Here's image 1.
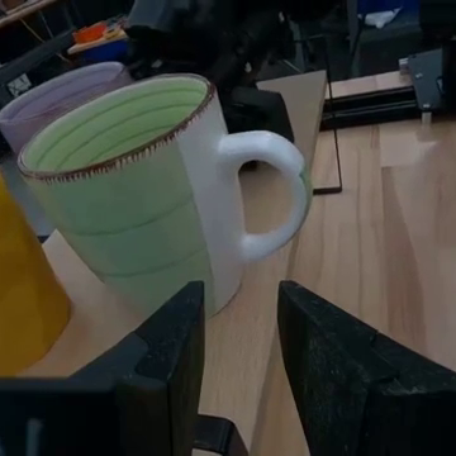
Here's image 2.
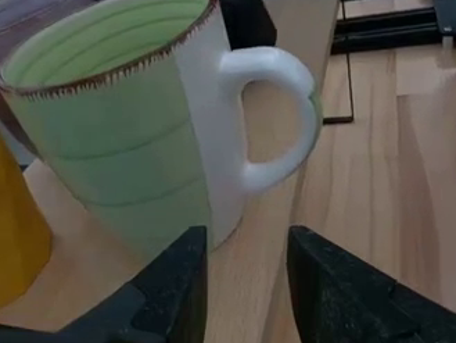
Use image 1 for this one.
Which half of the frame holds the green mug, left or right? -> left
